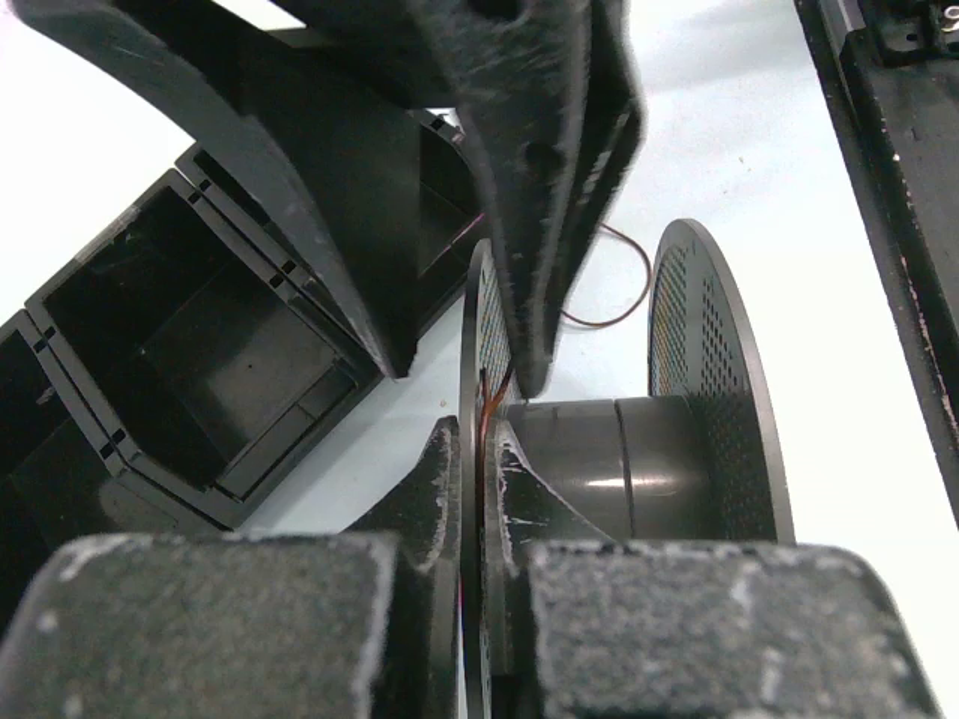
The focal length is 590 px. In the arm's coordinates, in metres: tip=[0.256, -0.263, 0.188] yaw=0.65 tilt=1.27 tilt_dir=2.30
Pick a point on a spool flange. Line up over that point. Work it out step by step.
Spool flange: at (477, 345)
Going straight down, the gripper lands at: (477, 433)
Gap right in the image ≈ 0.004 m
Gap up in the image ≈ 0.017 m
Image right, in the arm's axes = (cos(yaw), sin(yaw)) = (cos(0.65), sin(0.65)) = (0.796, 0.605)
Image up, in the arm's axes = (-sin(yaw), cos(yaw)) = (-0.605, 0.796)
Move = gap right × image right + gap up × image up = 0.004 × (0.796, 0.605) + 0.017 × (-0.605, 0.796) = (-0.007, 0.016) m
Goal = tip + move = (0.256, -0.263) + (-0.007, 0.016) = (0.249, -0.247) m
Distance to move = √((-0.007)² + 0.016²) = 0.017 m
Lined up to begin with (within 0.02 m)? 0.017 < 0.02, so yes
